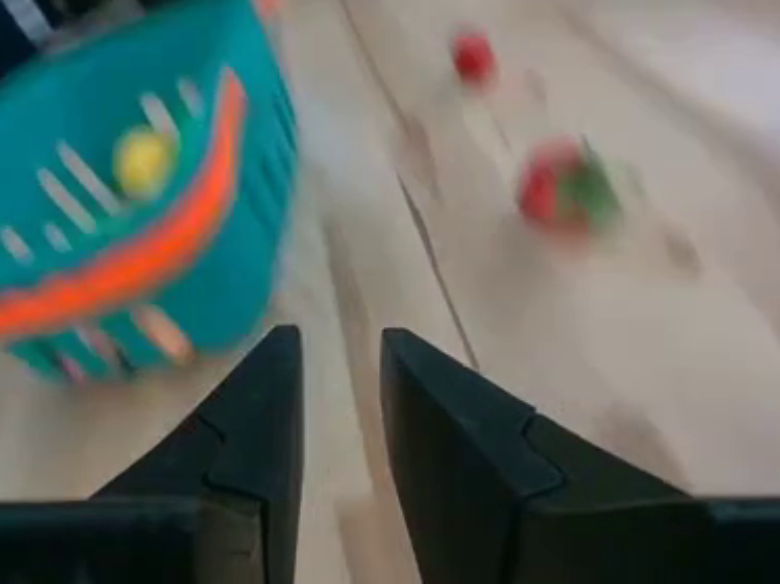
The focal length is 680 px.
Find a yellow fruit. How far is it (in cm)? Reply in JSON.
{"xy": [144, 149], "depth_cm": 40.4}
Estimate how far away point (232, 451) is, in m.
0.07
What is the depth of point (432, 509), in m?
0.08
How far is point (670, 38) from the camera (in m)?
0.34
